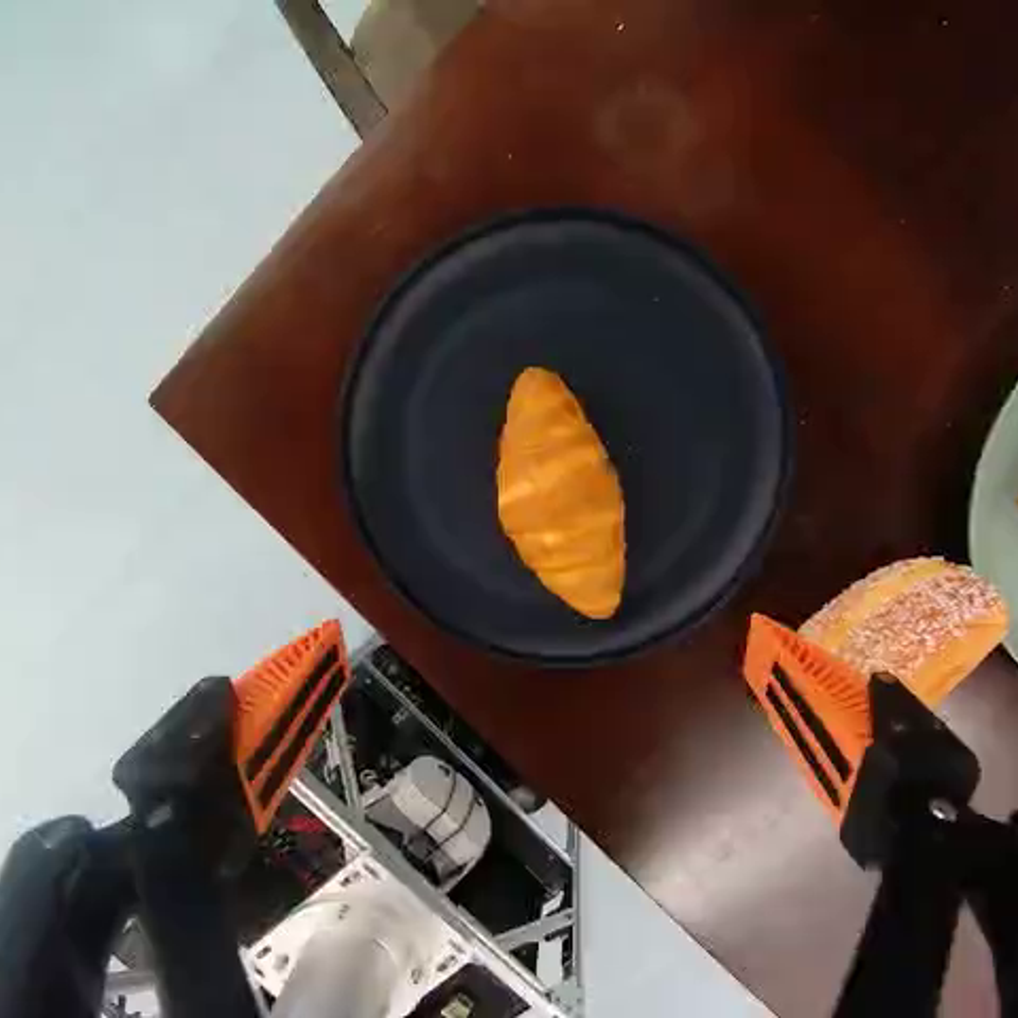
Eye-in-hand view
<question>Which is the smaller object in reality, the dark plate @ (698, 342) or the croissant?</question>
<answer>the croissant</answer>
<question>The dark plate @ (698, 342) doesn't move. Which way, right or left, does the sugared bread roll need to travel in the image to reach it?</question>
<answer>left</answer>
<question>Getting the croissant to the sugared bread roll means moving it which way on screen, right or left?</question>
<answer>right</answer>
